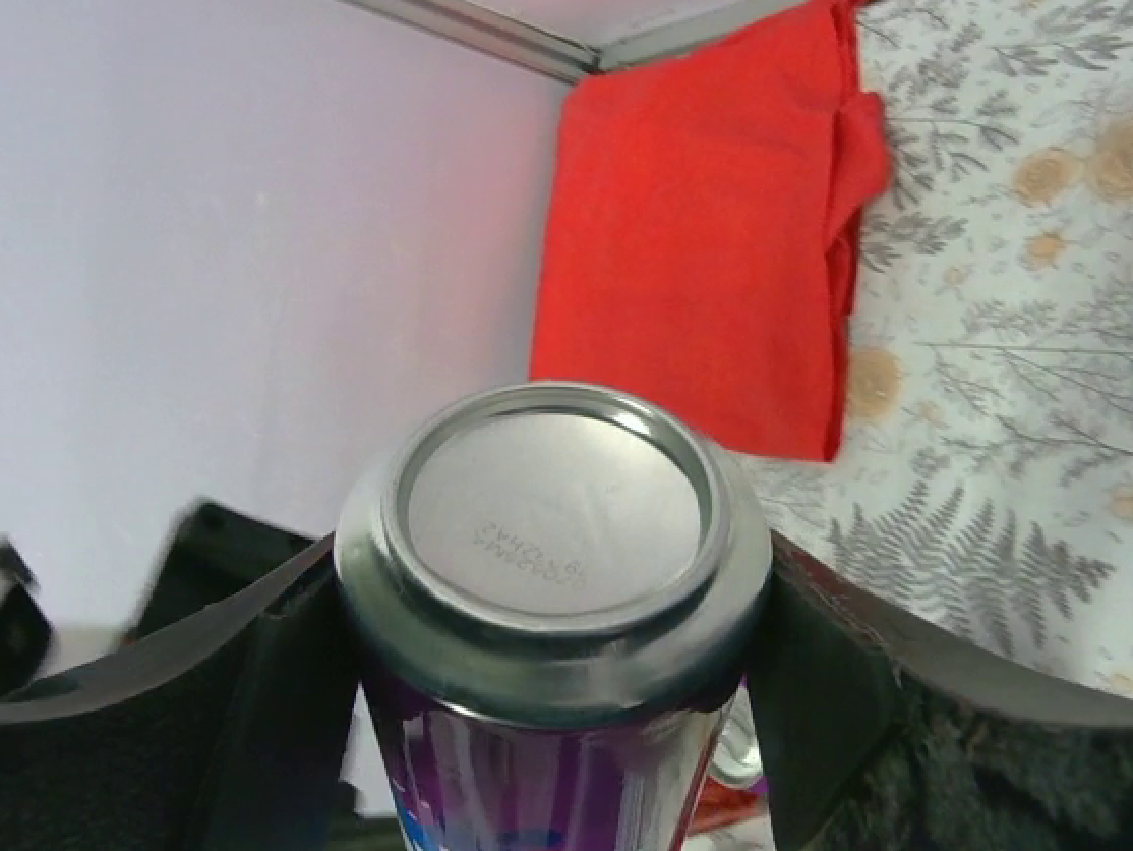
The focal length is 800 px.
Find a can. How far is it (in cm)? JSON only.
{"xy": [554, 564], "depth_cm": 10.9}
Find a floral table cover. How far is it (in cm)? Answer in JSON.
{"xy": [1009, 493], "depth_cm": 40.4}
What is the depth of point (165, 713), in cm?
6.8
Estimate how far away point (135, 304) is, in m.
0.636
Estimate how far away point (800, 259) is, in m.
0.502
